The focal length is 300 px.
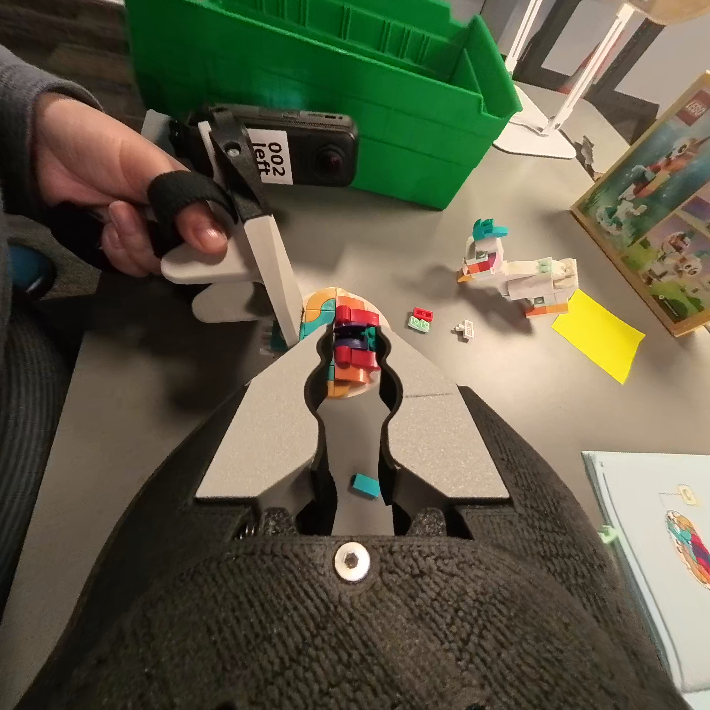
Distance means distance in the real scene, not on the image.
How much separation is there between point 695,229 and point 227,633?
44.9 centimetres

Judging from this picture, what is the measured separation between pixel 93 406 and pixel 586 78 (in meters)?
0.642

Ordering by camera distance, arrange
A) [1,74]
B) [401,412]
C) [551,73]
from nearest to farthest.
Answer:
[401,412], [1,74], [551,73]

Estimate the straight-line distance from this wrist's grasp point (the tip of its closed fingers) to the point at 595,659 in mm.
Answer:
130

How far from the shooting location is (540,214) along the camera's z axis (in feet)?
1.196

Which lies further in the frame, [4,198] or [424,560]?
[4,198]

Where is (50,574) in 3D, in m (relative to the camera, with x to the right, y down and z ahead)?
(-0.134, 0.096, 0.131)

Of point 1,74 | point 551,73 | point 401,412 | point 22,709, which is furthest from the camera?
point 551,73

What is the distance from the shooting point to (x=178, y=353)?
188 mm

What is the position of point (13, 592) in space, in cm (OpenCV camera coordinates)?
(-14.4, 10.0, 12.6)

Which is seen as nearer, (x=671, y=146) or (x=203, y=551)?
(x=203, y=551)

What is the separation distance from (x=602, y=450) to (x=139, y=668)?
28.8cm

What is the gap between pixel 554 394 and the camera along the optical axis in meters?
0.242

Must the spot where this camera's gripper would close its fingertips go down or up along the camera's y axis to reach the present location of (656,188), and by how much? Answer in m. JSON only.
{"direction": "up", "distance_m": 0.157}

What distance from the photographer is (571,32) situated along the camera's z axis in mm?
1858

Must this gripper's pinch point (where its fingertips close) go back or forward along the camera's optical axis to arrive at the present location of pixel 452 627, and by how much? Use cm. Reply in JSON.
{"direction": "back", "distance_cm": 11.0}

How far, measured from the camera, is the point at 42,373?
16.3 cm

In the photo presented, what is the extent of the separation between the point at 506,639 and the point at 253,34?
30.9 centimetres

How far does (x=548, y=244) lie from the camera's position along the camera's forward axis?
13.36 inches

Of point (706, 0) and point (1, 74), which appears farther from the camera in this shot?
point (706, 0)

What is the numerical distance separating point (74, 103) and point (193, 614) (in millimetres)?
226

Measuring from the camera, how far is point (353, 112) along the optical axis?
238mm

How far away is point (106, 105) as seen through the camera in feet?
4.258

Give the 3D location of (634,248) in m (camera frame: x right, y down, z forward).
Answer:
(0.309, -0.117, 0.329)

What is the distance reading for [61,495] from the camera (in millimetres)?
144

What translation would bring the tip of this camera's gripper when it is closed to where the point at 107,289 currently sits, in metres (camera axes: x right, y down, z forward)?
(-0.163, -0.030, 0.043)
